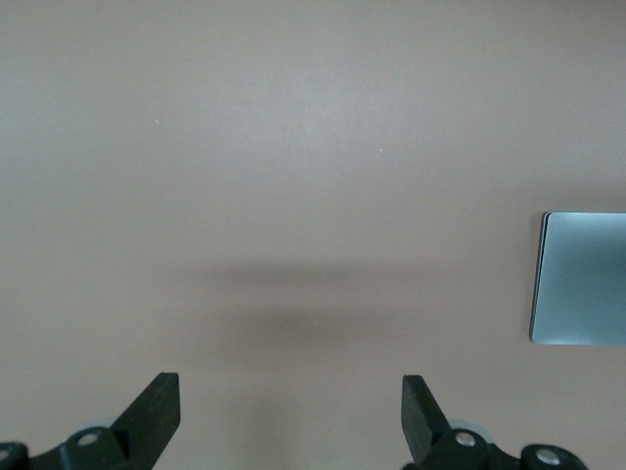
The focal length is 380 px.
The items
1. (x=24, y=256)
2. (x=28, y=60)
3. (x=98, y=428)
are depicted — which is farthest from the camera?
(x=24, y=256)

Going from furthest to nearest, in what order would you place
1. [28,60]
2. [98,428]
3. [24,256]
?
[24,256]
[28,60]
[98,428]

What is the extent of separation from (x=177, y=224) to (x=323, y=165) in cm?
23.7

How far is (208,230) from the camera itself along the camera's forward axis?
574 mm

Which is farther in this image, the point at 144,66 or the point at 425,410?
the point at 144,66

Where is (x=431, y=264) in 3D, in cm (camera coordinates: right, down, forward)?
(17.8, 3.9, 58.2)

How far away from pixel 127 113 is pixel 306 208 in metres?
0.29

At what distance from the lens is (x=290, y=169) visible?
560mm

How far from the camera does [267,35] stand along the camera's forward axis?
1.745 feet

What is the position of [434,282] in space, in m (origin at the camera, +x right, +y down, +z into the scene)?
(0.184, 0.067, 0.586)

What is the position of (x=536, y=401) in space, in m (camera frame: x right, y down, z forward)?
(0.361, 0.266, 0.615)

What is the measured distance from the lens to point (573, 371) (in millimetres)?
608

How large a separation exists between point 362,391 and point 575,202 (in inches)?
17.32

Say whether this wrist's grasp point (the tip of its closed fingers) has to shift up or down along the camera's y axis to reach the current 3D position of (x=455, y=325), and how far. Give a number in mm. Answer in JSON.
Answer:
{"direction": "down", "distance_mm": 74}

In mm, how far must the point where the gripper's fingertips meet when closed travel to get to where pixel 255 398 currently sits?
499

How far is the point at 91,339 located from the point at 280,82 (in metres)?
0.49

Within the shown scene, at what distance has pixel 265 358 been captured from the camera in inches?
23.81

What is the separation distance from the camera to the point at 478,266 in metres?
0.58

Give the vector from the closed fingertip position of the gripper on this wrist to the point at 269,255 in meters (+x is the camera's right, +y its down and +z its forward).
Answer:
(-0.061, -0.038, 0.415)

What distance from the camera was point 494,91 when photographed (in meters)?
0.54

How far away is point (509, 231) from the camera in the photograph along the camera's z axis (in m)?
0.57

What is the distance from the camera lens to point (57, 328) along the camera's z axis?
59.8 cm

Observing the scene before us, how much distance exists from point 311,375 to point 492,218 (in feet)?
1.22

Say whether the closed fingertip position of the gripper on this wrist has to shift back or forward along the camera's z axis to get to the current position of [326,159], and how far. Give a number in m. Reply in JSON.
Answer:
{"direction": "forward", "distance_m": 0.394}

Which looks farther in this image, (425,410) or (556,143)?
(556,143)

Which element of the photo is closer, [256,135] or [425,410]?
[425,410]

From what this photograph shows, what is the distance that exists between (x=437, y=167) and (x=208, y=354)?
45.8cm
